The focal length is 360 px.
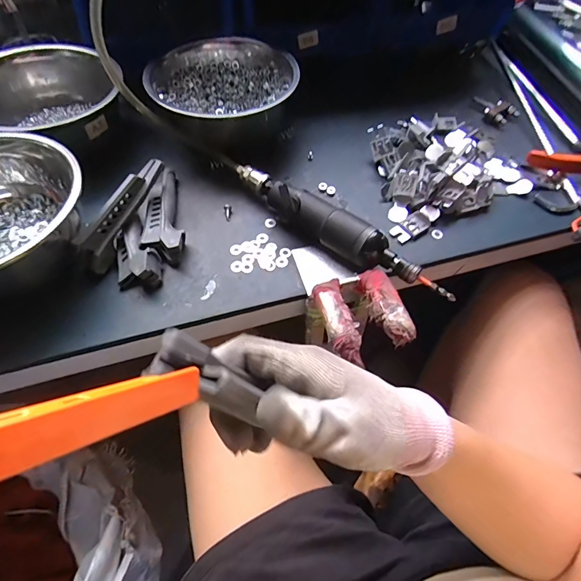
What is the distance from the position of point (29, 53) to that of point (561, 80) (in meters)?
0.724

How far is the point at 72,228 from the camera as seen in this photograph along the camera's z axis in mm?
347

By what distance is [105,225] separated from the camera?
353 mm

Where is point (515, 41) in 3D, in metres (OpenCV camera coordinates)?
(0.371, -0.411, 0.590)

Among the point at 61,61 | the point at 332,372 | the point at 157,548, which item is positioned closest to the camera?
the point at 332,372

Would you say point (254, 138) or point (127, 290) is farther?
point (254, 138)

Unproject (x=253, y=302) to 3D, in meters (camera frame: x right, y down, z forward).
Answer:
(-0.036, 0.012, 0.350)

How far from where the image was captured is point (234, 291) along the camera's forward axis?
0.355m

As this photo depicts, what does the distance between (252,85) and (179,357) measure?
468 millimetres

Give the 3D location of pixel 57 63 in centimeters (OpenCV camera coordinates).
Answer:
(-27.8, -27.1, 42.7)

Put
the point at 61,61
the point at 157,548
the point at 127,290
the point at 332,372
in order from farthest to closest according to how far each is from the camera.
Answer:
the point at 157,548 → the point at 61,61 → the point at 127,290 → the point at 332,372

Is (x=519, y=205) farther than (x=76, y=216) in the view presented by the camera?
Yes

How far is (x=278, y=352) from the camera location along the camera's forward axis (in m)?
0.190

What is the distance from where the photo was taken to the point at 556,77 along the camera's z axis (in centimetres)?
54.8

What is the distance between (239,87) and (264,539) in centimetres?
54.0

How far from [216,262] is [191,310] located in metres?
0.061

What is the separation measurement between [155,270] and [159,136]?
0.212 meters

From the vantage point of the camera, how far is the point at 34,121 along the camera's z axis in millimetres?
480

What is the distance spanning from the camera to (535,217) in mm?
425

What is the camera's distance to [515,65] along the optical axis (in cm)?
54.6

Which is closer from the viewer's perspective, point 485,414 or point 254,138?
point 254,138

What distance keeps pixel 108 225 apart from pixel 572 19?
786mm

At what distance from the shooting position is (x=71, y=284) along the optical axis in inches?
13.64
